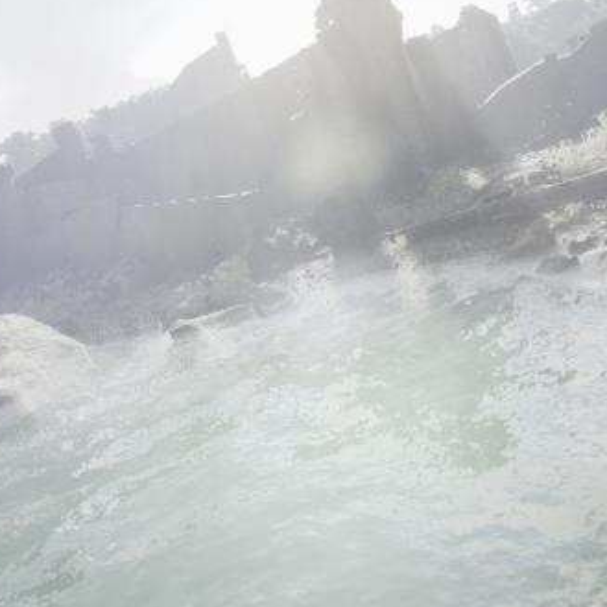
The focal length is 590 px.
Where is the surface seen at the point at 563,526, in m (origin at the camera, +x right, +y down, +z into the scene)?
(2.36, 1.97, 5.56)

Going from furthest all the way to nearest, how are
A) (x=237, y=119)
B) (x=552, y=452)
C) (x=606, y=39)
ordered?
(x=237, y=119)
(x=606, y=39)
(x=552, y=452)

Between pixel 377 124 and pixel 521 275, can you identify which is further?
pixel 377 124

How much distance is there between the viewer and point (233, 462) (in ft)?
31.3

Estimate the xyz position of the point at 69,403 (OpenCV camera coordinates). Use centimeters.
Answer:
(-521, 212, 1385)

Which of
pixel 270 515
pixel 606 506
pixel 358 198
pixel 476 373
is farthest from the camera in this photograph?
pixel 358 198

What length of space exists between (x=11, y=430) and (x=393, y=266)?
848 cm

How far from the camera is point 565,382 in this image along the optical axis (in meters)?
7.34

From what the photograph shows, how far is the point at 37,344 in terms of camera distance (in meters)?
15.5

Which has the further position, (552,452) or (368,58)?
(368,58)

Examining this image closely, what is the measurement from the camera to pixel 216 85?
215 feet

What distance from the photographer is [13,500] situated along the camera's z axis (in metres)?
11.6

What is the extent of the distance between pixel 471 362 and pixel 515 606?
432 centimetres

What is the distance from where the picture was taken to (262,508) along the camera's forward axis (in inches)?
328

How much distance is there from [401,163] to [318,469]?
477 inches

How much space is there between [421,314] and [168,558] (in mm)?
5715

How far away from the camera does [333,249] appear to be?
15.4m

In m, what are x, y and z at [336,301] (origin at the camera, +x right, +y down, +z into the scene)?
(0.76, -0.11, 13.24)

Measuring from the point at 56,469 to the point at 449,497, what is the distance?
8.98 m

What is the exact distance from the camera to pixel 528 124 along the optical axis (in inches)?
868

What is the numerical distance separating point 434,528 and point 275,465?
327 centimetres

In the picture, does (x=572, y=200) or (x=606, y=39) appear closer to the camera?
(x=572, y=200)

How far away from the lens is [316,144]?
1477 centimetres
